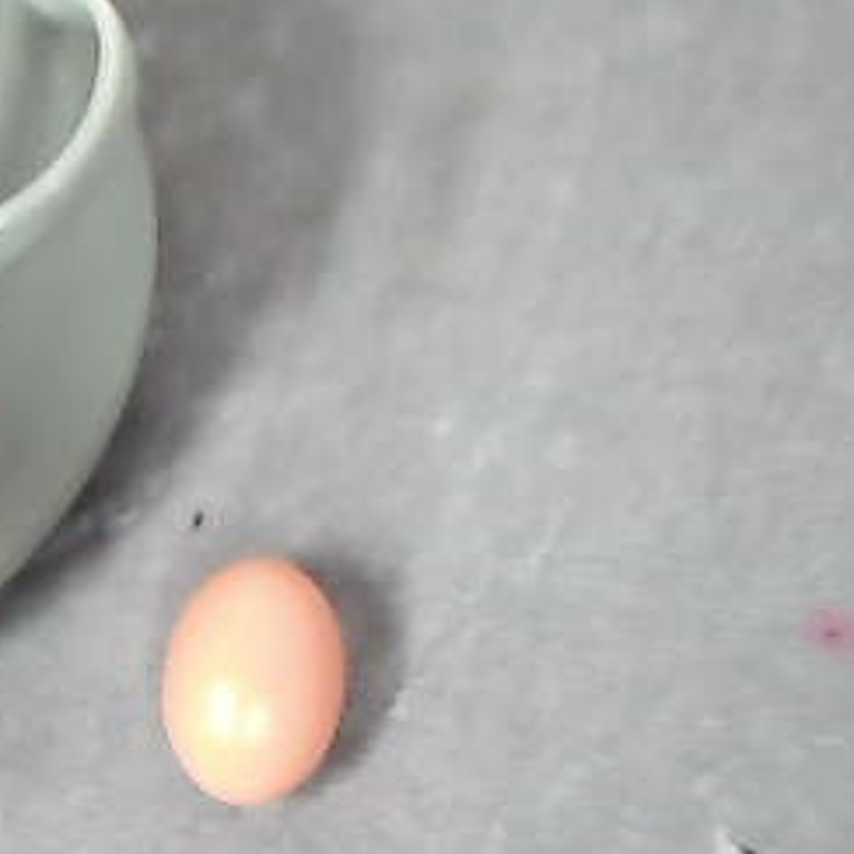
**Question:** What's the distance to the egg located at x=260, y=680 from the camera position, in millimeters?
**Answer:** That's 357 mm.

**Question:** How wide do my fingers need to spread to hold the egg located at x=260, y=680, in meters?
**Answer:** Roughly 0.044 m.

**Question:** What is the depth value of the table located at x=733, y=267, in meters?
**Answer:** Estimated at 0.394 m.

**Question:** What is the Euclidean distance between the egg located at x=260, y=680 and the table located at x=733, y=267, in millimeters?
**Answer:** My estimate is 160 mm.

